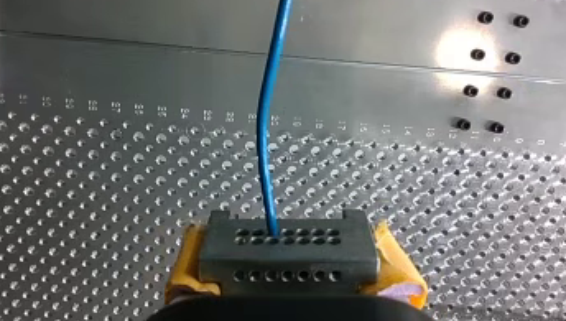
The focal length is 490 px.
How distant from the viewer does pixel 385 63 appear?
0.428 m

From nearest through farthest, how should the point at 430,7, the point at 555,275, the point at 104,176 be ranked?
the point at 430,7 < the point at 104,176 < the point at 555,275

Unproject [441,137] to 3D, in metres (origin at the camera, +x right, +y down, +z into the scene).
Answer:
(0.142, -0.021, 0.447)

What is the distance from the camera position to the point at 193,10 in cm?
41.3

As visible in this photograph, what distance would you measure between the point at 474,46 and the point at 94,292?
0.421m

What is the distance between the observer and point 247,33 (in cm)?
41.9

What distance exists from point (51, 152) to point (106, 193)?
59 mm

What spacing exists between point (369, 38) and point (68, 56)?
10.04 inches

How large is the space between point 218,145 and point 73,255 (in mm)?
181

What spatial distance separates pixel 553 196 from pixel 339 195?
0.199m

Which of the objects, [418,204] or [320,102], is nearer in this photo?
[320,102]

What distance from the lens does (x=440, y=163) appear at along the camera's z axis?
0.454 m

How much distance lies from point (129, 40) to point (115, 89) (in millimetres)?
44

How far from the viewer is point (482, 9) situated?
416mm

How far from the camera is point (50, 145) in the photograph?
444 millimetres

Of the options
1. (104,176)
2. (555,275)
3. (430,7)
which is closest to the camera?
(430,7)

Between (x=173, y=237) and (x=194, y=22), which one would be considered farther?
(x=173, y=237)

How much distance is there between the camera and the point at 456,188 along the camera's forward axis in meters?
0.460

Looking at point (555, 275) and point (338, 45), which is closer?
point (338, 45)

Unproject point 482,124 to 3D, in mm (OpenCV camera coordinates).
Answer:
(177, -32, 444)

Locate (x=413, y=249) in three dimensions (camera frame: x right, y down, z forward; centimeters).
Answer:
(12.6, 8.6, 47.7)

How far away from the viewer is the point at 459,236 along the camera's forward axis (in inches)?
18.67

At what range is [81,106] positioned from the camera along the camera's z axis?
1.425 ft
